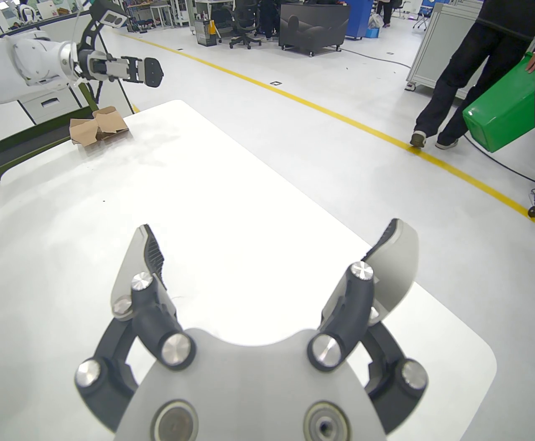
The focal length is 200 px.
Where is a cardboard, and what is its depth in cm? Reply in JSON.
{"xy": [108, 123], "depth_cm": 53.7}
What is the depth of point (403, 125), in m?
1.77
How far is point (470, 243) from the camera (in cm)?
100.3
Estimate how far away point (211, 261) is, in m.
0.33
